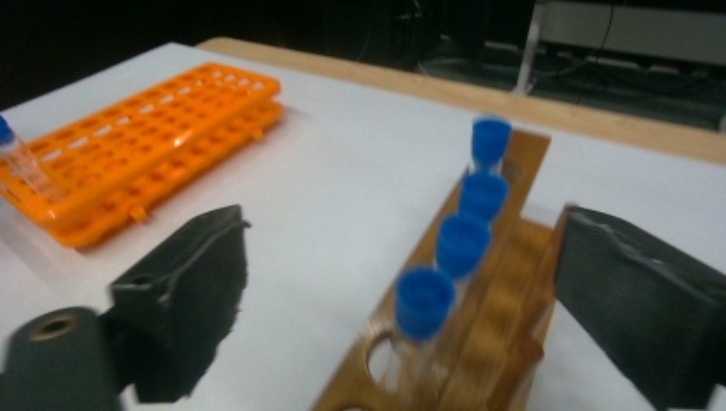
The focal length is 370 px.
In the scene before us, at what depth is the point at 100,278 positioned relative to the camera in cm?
27.4

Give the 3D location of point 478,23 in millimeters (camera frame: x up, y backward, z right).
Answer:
(775, -1578, 495)

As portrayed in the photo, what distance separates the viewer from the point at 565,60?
1861 mm

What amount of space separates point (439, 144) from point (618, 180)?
6.15 inches

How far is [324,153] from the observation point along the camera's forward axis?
371 millimetres

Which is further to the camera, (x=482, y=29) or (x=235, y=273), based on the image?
(x=482, y=29)

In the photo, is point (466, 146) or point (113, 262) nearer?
point (113, 262)

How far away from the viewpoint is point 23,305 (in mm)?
261

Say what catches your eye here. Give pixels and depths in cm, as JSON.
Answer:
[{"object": "orange rack", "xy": [146, 136], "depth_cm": 33.2}]

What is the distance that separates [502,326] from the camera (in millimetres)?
209

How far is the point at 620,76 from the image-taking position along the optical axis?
1723 mm

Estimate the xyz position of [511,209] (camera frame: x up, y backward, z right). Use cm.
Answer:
(-0.2, -17.9, 7.2)

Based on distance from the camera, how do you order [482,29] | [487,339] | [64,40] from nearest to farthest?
1. [487,339]
2. [64,40]
3. [482,29]

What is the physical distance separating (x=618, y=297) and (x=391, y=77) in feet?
1.640

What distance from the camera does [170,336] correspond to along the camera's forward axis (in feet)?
0.198

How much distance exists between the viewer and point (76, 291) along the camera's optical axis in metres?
0.266

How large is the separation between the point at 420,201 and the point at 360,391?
0.205 metres

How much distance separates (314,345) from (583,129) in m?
0.366
